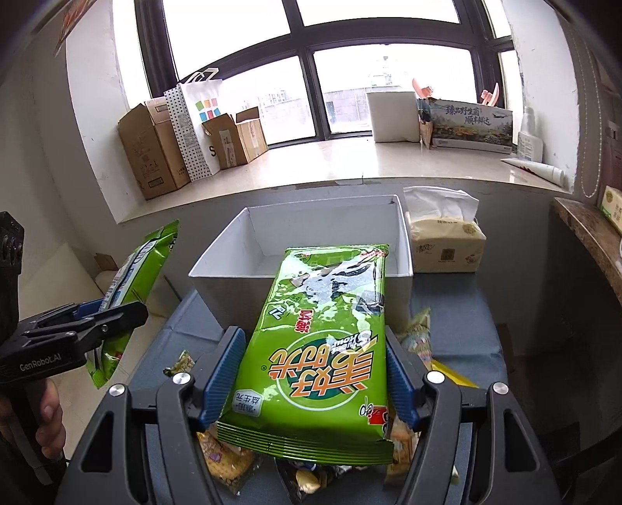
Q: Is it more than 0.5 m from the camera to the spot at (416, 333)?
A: No
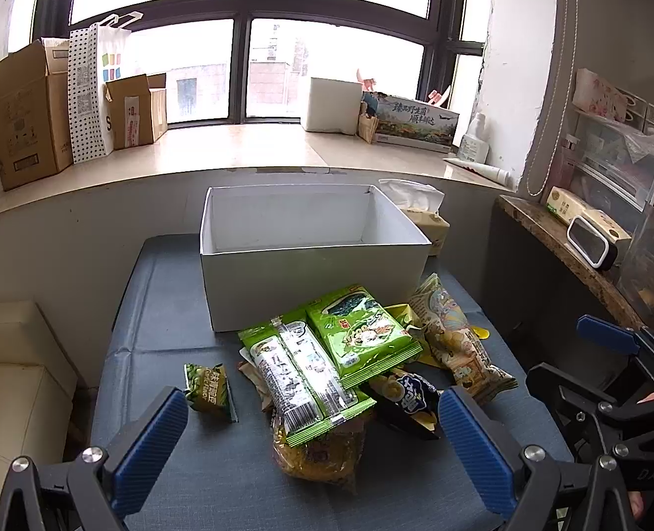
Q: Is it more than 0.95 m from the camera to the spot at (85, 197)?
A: No
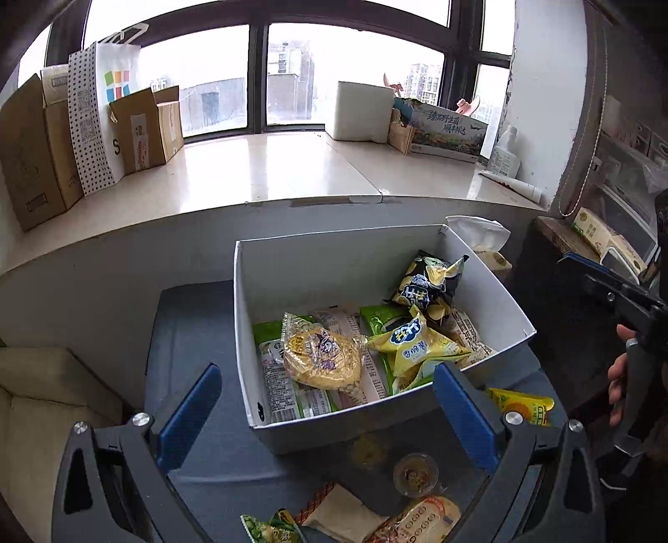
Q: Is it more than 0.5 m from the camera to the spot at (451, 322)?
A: No
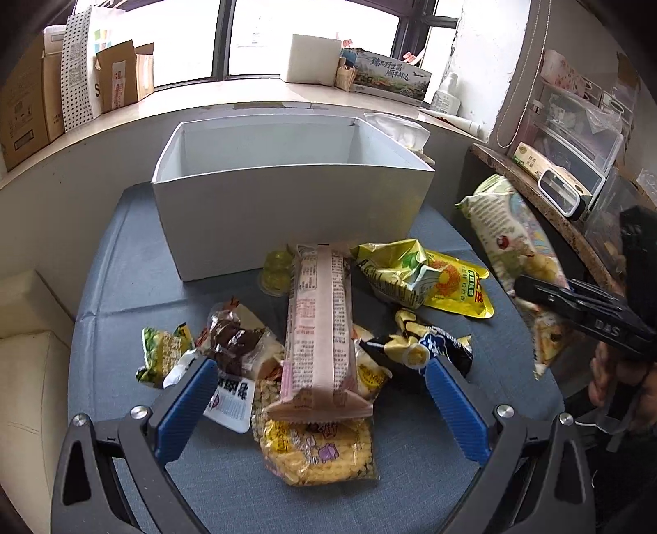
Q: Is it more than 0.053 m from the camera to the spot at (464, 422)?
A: Yes
